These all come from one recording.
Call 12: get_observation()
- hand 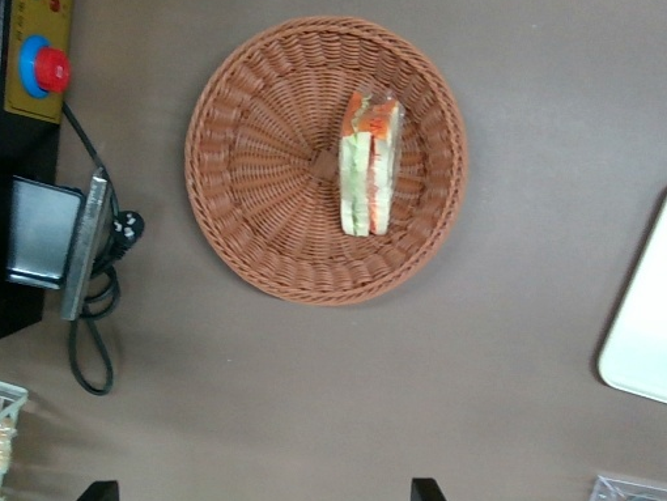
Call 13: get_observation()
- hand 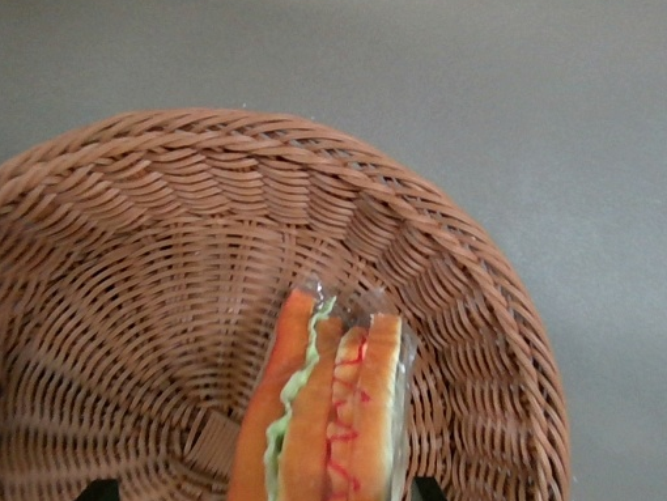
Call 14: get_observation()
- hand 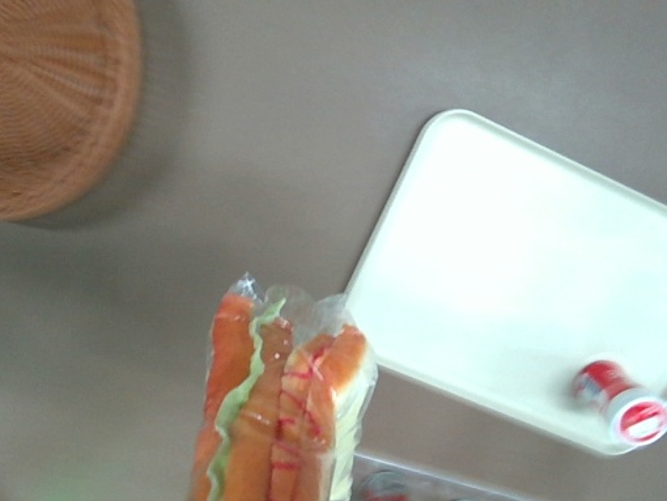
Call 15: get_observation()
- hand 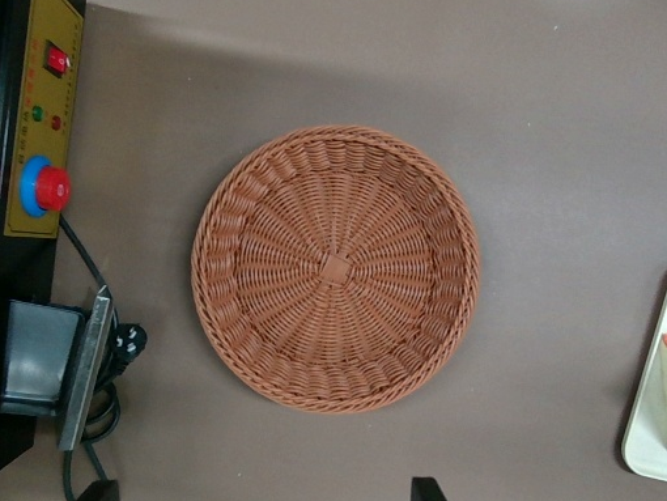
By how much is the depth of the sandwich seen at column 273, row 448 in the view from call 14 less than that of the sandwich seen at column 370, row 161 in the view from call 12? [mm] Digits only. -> 364
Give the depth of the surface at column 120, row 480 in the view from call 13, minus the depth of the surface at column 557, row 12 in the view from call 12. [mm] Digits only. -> -336
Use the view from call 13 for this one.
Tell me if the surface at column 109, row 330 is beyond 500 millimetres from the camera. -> no
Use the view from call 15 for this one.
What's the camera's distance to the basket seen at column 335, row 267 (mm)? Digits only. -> 555
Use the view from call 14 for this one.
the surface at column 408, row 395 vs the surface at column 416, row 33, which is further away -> surface at column 408, row 395
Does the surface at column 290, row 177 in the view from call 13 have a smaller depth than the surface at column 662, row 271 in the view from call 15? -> yes
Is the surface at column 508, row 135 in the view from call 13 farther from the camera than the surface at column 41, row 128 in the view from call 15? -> no
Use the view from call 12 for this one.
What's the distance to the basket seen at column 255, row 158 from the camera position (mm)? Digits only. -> 571
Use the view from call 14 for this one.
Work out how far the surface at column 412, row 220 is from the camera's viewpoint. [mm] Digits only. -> 497
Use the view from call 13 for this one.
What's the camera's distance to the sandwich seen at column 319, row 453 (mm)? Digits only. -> 144
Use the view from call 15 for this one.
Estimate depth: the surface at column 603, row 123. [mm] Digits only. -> 590
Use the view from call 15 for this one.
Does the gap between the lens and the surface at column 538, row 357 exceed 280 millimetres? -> yes
